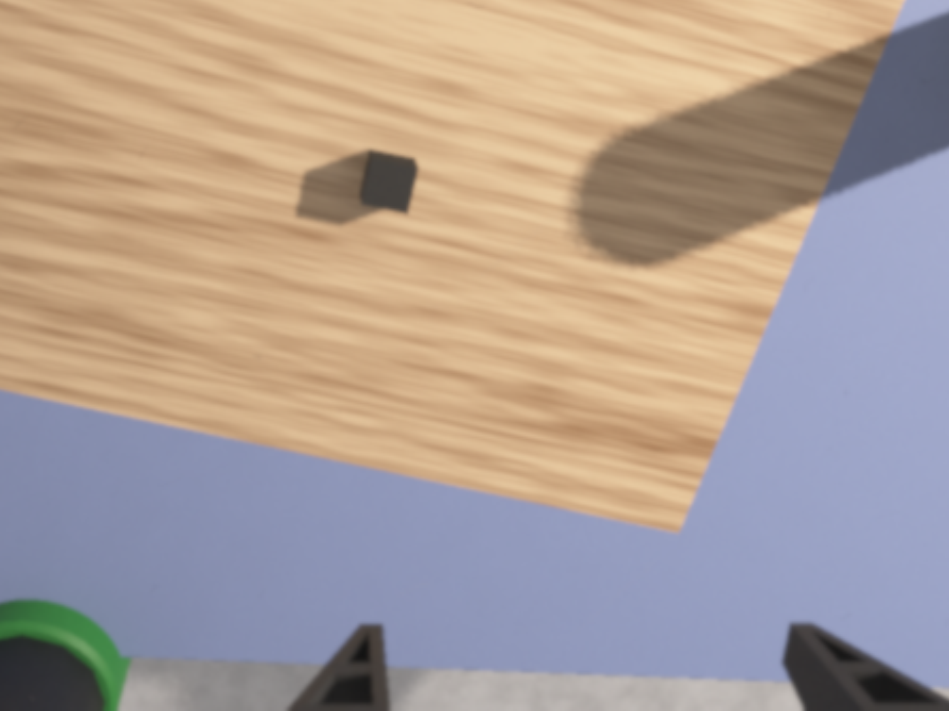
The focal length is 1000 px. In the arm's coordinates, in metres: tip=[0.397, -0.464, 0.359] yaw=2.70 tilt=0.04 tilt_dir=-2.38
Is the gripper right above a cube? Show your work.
Cube: at (388, 182)
Spot straight below the gripper: (416, 196)
Error right in the picture ≈ -0.013 m
Error up in the picture ≈ 0.011 m
Picture right, in the arm's axes = (cos(yaw), sin(yaw)) = (cos(2.70), sin(2.70)) = (-0.904, 0.427)
Picture up, in the arm's axes = (-sin(yaw), cos(yaw)) = (-0.427, -0.904)
Move = error right × picture right + error up × picture up = -0.013 × (-0.904, 0.427) + 0.011 × (-0.427, -0.904) = (0.007, -0.015) m
New position = tip + move = (0.397, -0.464) + (0.007, -0.015) = (0.404, -0.479) m
Length of the move = √(0.007² + (-0.015)²) = 0.017 m
Lined up (within 0.02 m)? 0.017 < 0.02, so yes
